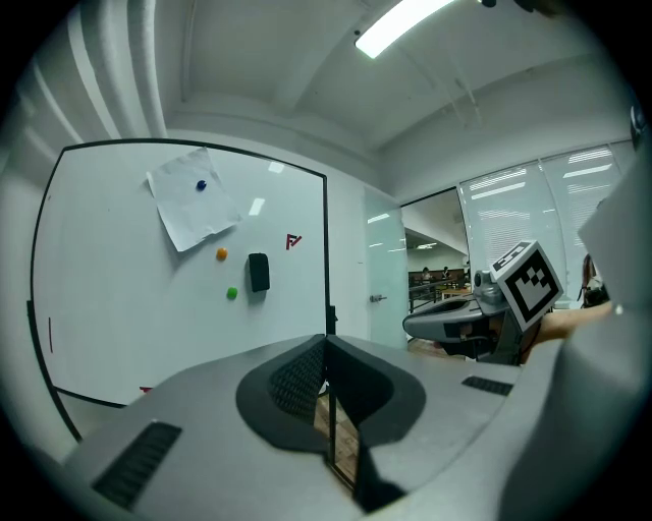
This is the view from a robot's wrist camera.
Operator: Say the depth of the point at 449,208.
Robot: 1.88 m
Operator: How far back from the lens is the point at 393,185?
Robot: 2.37 m
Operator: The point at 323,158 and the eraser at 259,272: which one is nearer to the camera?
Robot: the eraser at 259,272
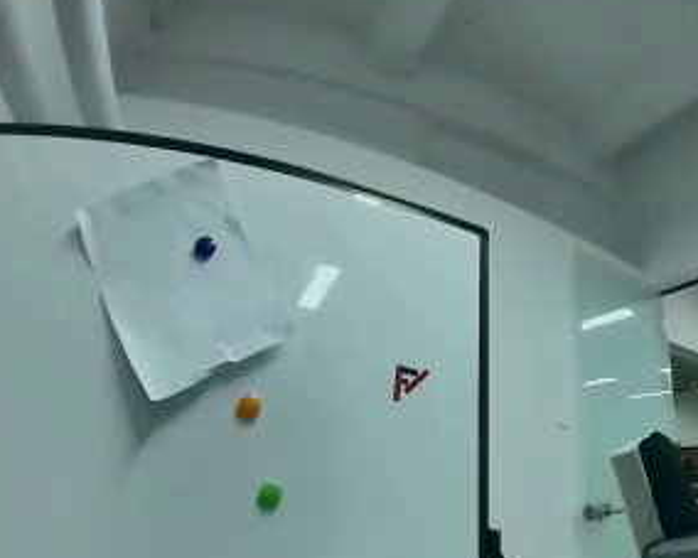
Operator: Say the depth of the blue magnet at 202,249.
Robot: 0.56 m
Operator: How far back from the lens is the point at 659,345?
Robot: 1.80 m
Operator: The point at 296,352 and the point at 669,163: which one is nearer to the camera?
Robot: the point at 296,352
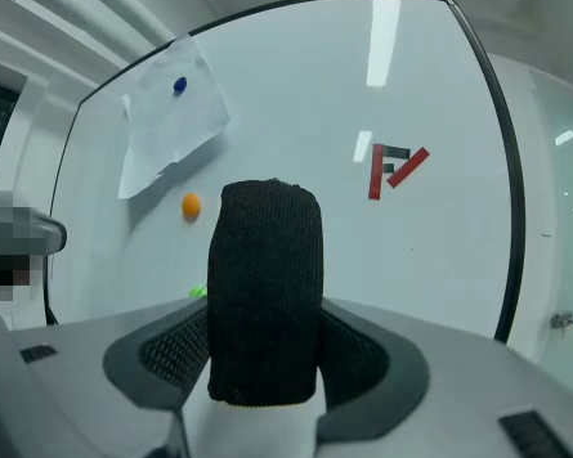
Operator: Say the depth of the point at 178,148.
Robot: 0.23 m
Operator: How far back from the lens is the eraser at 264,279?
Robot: 0.10 m
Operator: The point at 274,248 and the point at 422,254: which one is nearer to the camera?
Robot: the point at 274,248
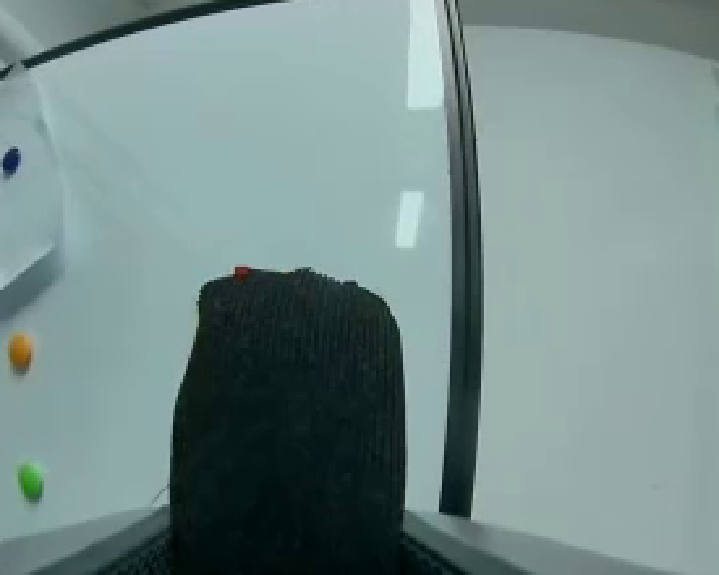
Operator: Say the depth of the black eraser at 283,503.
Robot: 0.08 m
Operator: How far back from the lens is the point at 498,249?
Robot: 1.02 m
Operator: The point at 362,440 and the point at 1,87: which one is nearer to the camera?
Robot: the point at 362,440
